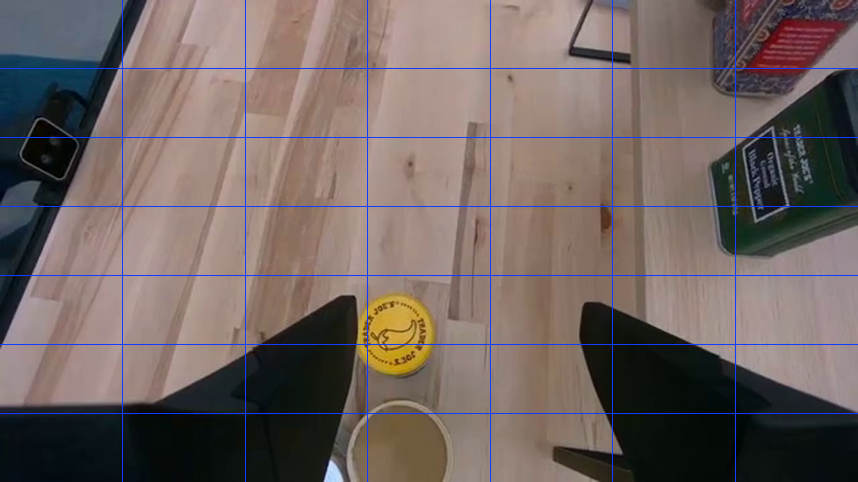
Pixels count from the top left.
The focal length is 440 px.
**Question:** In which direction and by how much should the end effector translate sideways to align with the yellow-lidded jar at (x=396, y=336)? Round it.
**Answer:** left by 3 centimetres

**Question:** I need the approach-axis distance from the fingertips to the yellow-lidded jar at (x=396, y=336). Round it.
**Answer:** approximately 13 centimetres

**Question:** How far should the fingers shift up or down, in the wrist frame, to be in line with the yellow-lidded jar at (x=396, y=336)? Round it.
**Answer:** down by 9 centimetres

